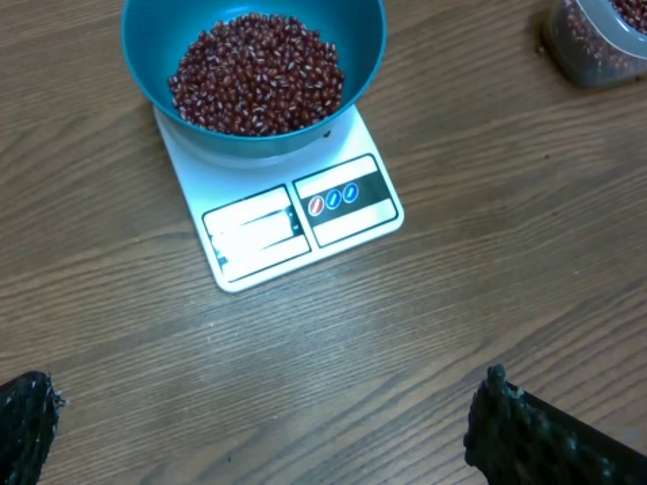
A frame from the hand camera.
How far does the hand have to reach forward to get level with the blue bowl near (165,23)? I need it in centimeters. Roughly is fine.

28 cm

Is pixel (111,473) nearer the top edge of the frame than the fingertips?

No

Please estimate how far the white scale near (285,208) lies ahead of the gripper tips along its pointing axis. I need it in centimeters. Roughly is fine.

24 cm

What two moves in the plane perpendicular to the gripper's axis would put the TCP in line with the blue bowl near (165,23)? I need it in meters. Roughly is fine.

Left 0.08 m and up 0.08 m

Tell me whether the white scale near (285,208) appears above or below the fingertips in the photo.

Above

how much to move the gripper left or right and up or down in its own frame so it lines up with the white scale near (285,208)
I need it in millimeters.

Right 11 mm and down 50 mm

